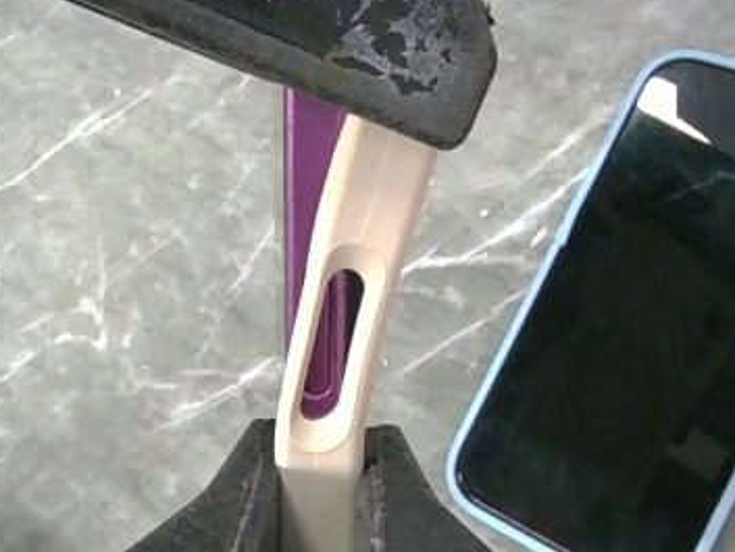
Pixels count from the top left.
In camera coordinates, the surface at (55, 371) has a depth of 34.7 cm.
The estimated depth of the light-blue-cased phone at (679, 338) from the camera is 24.8 cm.
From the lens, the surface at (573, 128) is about 29.1 cm away.
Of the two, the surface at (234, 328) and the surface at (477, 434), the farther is the surface at (234, 328).
